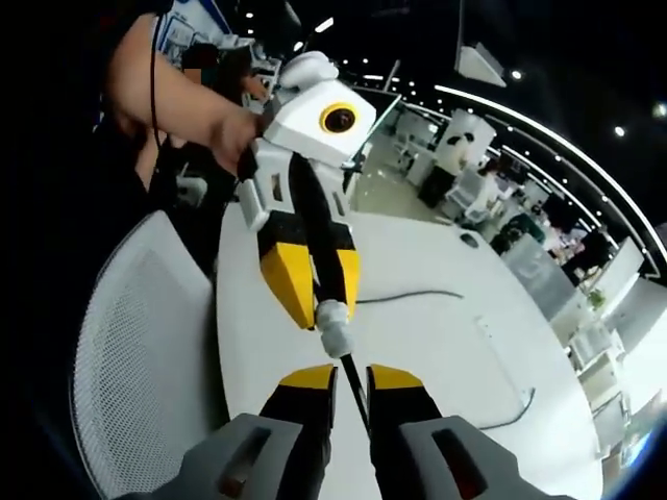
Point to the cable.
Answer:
[349, 365]

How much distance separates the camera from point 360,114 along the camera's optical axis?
0.431 ft

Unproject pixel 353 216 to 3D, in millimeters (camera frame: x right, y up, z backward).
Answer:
(31, 131, -665)

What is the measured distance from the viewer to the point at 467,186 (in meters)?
2.558

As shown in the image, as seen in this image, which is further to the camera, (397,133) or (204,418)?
(397,133)

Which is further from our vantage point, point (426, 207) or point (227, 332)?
point (426, 207)

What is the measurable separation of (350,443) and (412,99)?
639.5 cm

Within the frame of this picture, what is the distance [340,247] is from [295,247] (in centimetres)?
3.6

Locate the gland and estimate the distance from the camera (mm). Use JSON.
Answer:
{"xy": [331, 324], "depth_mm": 118}

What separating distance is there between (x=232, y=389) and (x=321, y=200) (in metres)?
0.257

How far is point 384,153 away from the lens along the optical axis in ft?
15.217

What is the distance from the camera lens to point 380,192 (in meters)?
3.126

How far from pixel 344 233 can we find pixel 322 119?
0.084m

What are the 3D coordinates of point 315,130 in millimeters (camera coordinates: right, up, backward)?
(-20, 89, -134)

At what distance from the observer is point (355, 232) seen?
60.0 centimetres

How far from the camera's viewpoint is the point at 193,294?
0.280 meters

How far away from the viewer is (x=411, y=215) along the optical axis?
2.899 m

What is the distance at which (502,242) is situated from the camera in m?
2.146

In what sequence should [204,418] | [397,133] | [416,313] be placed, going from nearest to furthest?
1. [204,418]
2. [416,313]
3. [397,133]
